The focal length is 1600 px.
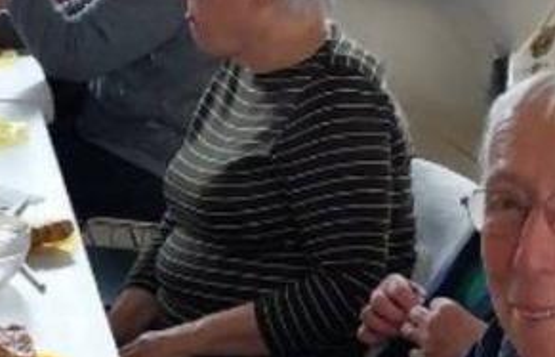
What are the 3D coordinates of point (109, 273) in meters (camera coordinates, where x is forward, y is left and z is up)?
(2.96, 0.31, -0.18)

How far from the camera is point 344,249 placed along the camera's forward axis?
2.21 metres

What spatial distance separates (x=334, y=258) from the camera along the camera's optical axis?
221 cm

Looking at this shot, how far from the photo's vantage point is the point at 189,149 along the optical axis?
96.9 inches

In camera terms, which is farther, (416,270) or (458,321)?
(416,270)

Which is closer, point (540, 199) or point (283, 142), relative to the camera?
point (540, 199)

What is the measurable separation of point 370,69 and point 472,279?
0.47 metres

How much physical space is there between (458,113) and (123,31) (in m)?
2.77

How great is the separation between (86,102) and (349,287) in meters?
1.37

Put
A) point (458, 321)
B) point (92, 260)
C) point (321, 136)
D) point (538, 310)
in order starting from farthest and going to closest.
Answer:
point (92, 260)
point (321, 136)
point (458, 321)
point (538, 310)

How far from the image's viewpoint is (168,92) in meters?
3.24

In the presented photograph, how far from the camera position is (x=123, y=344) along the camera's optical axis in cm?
249

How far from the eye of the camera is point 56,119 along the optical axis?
139 inches

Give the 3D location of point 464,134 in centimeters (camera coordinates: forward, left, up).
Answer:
(555, -63, 15)

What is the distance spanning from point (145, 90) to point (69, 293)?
4.29 feet

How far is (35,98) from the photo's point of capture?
10.1ft

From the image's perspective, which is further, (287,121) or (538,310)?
(287,121)

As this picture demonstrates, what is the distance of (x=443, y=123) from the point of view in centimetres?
566

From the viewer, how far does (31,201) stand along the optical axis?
235 centimetres

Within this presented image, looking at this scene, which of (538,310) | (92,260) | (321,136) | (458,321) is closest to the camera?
(538,310)

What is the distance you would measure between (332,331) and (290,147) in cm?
26

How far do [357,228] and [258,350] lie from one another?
23 centimetres

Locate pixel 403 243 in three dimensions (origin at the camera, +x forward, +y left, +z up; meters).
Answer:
(2.31, -0.18, -0.09)
